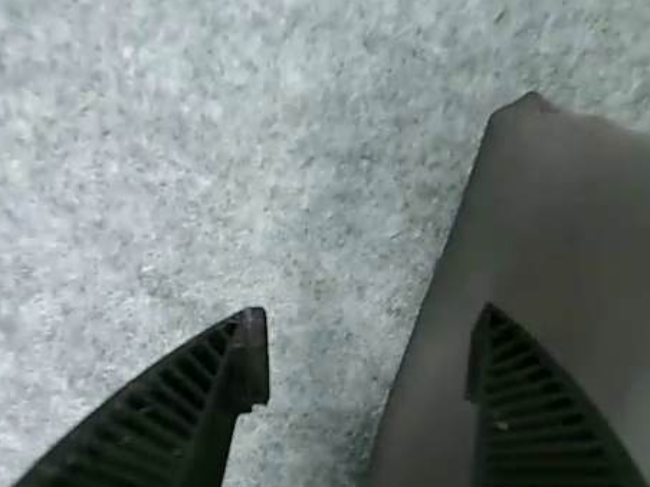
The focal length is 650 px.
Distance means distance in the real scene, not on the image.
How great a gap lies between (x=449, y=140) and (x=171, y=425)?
3.51 inches

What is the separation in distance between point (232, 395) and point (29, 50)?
0.273 ft

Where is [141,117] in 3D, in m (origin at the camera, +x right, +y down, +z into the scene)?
(-0.040, -0.028, 0.140)

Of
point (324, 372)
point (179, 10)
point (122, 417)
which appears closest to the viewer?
point (122, 417)

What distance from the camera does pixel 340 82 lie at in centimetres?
14.3

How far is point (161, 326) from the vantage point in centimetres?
15.7

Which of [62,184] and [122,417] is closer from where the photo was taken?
[122,417]

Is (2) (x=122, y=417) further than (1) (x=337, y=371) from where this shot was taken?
No

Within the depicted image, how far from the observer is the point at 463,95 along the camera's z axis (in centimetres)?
14.6

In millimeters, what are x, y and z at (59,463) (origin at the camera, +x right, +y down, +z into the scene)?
(-35, 29, 87)

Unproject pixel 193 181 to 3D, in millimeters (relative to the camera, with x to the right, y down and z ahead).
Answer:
(-30, -14, 146)

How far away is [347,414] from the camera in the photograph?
172 mm

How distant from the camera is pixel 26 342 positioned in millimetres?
155

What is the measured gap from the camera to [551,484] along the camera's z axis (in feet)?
0.278

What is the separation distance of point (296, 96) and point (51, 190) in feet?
0.192

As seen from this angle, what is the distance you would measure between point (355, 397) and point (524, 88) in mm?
86

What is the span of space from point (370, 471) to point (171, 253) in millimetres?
78

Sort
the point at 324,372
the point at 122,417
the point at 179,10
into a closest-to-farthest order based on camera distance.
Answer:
the point at 122,417
the point at 179,10
the point at 324,372

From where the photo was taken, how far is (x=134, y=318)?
156mm

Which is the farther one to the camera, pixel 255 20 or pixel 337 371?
pixel 337 371

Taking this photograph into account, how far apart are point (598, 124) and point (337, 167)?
2.23 inches

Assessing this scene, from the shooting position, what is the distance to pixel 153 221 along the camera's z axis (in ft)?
0.485

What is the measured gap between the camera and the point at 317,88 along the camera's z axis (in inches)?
5.60
